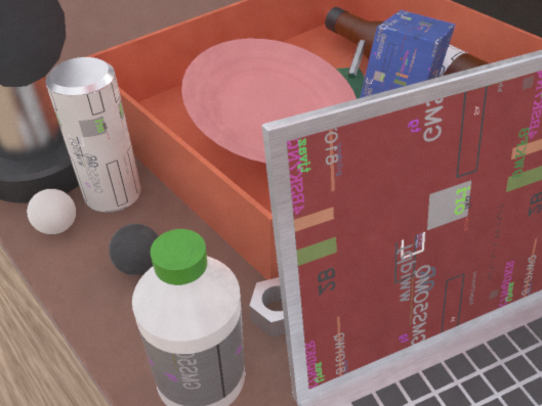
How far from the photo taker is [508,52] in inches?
25.13

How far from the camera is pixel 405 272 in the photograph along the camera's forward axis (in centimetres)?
35.5

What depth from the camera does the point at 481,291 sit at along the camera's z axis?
0.398 metres

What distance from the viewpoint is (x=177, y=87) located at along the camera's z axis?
66.7 centimetres

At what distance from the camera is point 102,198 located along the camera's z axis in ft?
1.648

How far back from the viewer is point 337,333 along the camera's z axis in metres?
0.355

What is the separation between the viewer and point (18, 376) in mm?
1260

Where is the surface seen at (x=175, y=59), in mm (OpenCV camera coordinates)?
(-110, -164, 648)

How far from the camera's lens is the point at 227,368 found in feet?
1.154

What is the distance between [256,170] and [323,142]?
279 millimetres

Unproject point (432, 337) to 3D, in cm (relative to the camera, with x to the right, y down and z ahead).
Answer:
(11.7, 9.8, 40.1)

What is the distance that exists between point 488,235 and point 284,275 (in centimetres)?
15.0

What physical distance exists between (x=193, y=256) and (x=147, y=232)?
0.158 meters

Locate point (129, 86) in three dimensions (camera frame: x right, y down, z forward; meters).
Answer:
(-0.157, -0.129, 0.625)

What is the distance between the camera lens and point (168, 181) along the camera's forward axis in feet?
1.761
